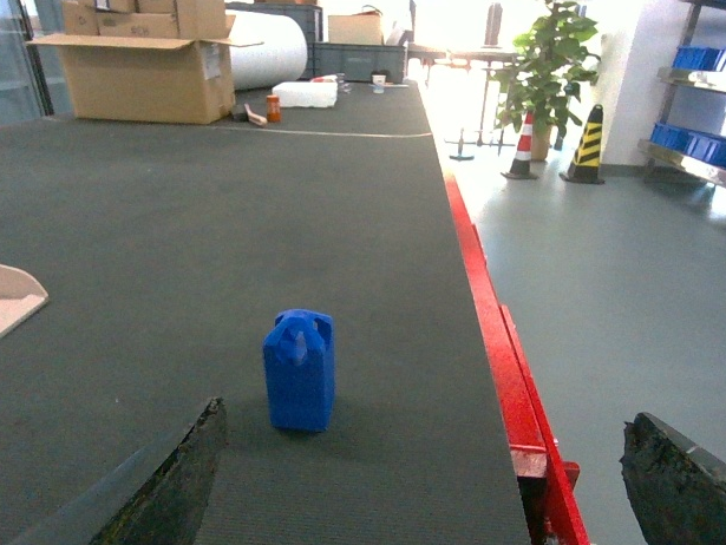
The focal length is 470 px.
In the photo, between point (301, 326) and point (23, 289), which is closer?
point (301, 326)

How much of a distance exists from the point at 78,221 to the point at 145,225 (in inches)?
4.53

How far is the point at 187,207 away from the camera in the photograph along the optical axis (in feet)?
2.738

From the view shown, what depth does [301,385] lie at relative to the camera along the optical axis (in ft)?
1.122

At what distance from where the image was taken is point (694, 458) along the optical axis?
77 millimetres

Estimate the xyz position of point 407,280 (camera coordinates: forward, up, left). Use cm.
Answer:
(60.3, -1.0, -5.8)

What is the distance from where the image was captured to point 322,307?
1.755 ft

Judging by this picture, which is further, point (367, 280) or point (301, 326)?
point (367, 280)

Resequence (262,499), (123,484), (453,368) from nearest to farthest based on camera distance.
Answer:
(123,484), (262,499), (453,368)

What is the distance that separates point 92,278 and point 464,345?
457 millimetres

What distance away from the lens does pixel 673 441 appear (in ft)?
0.273

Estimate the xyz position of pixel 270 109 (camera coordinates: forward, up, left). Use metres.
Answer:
(1.571, 0.543, 0.304)

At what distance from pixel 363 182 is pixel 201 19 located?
862 mm

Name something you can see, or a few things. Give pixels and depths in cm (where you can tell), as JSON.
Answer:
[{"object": "red rail", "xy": [503, 379], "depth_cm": 43.3}, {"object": "potted plant", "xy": [549, 77]}]

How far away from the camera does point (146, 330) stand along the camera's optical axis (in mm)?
487

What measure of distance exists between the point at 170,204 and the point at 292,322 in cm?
61.2

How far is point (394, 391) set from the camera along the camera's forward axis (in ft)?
1.338

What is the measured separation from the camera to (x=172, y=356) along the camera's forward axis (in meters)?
0.448
